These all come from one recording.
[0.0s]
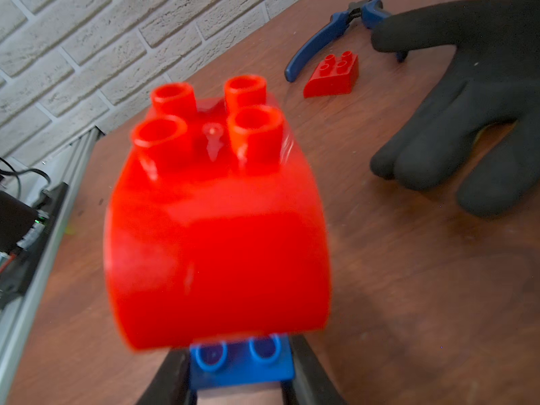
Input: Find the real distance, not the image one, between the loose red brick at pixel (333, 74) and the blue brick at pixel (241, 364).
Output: about 226 mm
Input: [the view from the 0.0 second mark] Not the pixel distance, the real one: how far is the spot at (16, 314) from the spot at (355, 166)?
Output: about 356 mm
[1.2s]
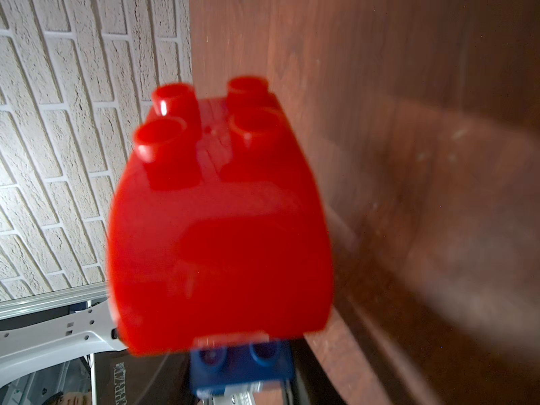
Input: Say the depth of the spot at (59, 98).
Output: about 390 mm
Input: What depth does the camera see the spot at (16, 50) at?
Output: about 334 mm
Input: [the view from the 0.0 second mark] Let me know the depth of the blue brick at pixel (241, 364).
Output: about 71 mm
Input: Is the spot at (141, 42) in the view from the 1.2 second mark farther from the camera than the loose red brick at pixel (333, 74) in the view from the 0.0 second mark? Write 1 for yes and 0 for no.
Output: 1
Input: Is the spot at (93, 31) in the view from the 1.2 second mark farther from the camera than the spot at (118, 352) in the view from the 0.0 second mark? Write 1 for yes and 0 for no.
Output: 1
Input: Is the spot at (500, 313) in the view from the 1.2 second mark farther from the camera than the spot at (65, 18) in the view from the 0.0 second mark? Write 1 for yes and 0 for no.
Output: 0
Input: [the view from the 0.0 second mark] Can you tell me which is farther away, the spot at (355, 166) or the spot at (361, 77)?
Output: the spot at (361, 77)
